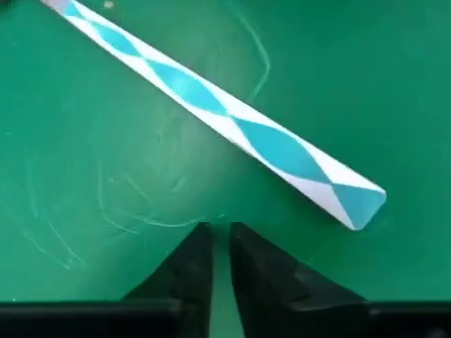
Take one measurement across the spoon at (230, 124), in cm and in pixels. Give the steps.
True size ≈ 12.0 cm
Edges: (84, 34), (375, 214)
Size in pixels = √((375 - 84)² + (214 - 34)²) = 342 px
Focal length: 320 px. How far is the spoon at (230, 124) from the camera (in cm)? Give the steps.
Depth = focal length × true size / size in pixels = 320 × 12.0 / 342 = 11.2 cm
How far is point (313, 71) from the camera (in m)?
0.11
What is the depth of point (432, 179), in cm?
10.1
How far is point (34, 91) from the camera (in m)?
0.13
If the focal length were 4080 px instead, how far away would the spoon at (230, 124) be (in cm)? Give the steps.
Depth = focal length × true size / size in pixels = 4080 × 12.0 / 342 = 143.2 cm
